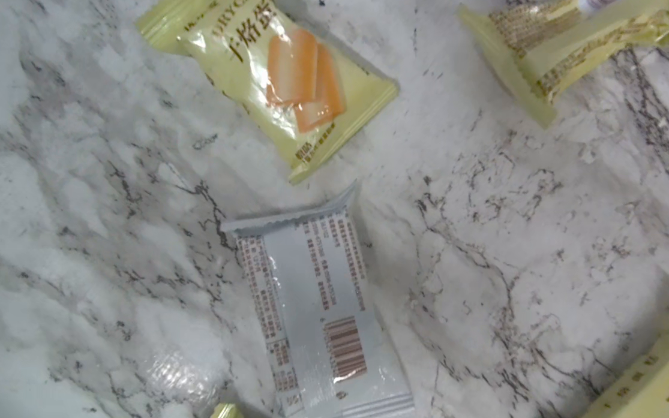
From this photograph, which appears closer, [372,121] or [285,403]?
[285,403]

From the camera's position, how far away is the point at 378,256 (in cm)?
16.1

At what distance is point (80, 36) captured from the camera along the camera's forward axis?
169 mm

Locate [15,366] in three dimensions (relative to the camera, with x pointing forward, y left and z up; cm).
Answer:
(15.5, 12.1, -5.7)

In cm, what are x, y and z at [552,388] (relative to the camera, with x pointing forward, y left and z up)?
(15.5, -8.7, -6.7)

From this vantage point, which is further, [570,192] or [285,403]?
[570,192]

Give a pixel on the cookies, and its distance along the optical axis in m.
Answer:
(270, 53), 0.140 m

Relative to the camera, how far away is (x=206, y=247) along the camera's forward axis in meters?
0.16

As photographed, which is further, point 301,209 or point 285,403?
point 301,209

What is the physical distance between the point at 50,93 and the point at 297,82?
0.340 feet

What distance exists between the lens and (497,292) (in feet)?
0.52

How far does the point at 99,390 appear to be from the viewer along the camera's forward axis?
0.15 meters

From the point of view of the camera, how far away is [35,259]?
160mm

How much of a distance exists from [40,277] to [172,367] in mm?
61

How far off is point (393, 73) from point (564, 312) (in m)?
0.12

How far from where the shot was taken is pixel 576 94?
0.553 feet

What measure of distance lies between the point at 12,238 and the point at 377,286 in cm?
14.4

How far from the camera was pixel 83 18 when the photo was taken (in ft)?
0.56
